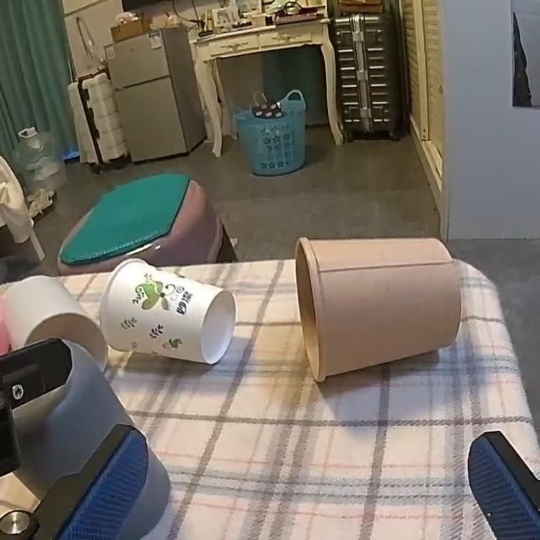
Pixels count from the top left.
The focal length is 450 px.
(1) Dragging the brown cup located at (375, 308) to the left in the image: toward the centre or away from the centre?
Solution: Toward the centre
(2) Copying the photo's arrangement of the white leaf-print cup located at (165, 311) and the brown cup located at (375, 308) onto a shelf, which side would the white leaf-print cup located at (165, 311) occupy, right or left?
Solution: Left
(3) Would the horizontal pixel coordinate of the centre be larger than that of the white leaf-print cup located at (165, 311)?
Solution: Yes
